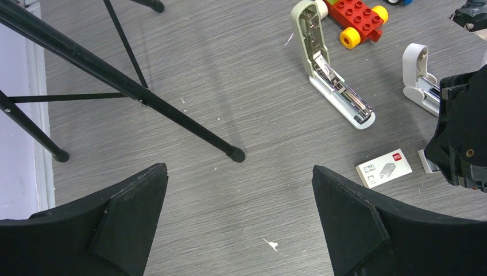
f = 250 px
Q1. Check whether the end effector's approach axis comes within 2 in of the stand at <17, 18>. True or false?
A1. false

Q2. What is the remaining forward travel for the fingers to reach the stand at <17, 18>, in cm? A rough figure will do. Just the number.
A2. 8

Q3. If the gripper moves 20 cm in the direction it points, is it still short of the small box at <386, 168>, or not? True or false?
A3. false

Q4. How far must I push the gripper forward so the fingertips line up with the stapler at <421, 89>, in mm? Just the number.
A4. 160

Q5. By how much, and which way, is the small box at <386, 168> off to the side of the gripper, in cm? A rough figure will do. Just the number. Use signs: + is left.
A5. -18

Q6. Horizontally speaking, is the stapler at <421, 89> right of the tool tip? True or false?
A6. true

